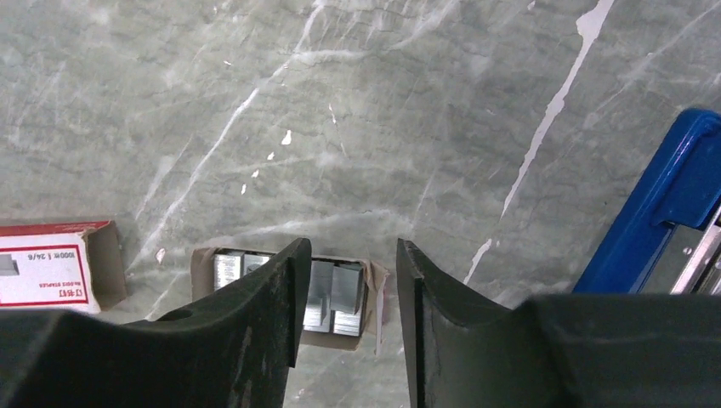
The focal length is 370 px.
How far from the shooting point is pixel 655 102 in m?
0.15

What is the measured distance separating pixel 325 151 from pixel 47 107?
0.409 ft

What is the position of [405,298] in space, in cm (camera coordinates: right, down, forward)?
(1.1, 2.6, 10.1)

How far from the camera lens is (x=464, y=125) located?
0.521 feet

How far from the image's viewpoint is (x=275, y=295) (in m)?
0.09

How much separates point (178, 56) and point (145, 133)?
3.7 cm

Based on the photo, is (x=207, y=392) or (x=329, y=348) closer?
(x=207, y=392)

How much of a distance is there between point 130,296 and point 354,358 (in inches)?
4.44

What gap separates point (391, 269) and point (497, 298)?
0.172ft

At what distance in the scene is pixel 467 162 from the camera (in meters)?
0.16

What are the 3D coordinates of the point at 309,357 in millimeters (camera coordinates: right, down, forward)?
(-28, 76, 181)

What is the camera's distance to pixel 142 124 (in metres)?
0.16

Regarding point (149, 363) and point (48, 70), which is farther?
point (48, 70)

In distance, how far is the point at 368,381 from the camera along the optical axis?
7.20 inches

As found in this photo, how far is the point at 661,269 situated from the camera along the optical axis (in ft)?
0.48

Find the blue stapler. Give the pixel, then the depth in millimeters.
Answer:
(676,200), 147 millimeters

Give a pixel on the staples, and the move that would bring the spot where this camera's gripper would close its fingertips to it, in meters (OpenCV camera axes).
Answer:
(338,293), offset (-0.007, 0.022, 0.015)

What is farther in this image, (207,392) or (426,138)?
(426,138)

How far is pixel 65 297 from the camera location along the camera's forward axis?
0.16 metres
